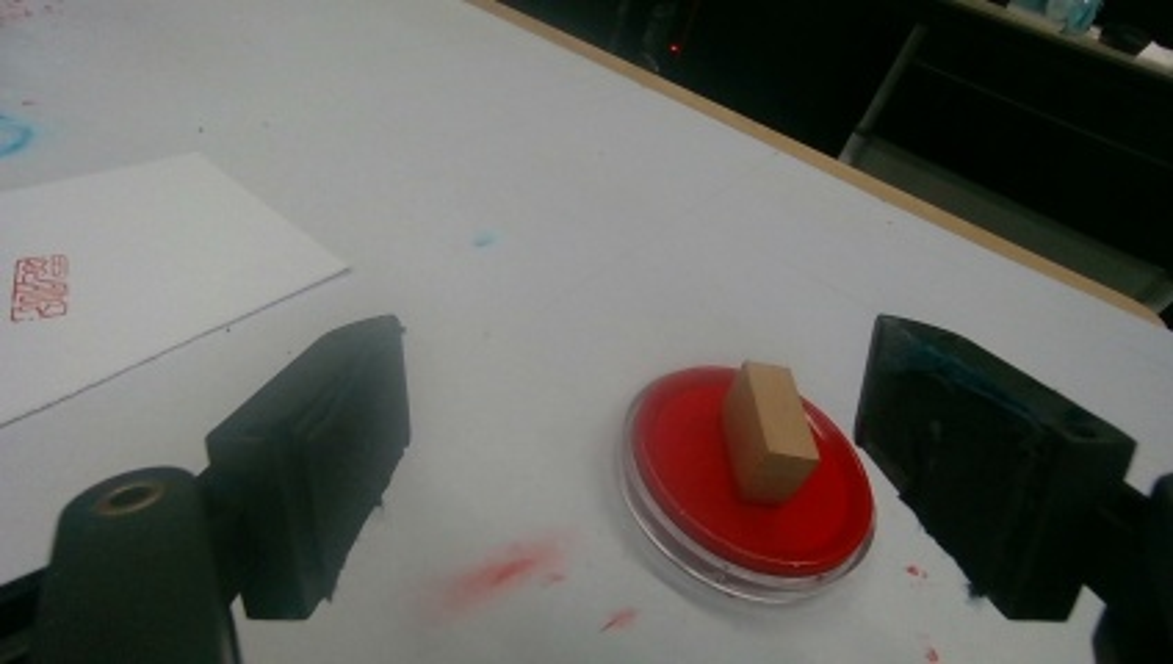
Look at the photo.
A crop window starts centred on the image; to bring it closer to the block at (x=767, y=430), should it slide left or right? Answer in JSON. -> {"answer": "right"}
If this image were a map with north pointing down, which of the red imprint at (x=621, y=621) or the block at (x=767, y=430) would lie further north? Answer in JSON. -> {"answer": "the red imprint"}
If you pull the block at (x=767, y=430) toward the centre of the photo, on which side of it are you, left or right? Answer in JSON. -> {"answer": "left"}
If paint floods the photo upward from the bottom, does the red imprint stay clear of it longer than the block at (x=767, y=430)? Answer in JSON. -> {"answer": "no"}
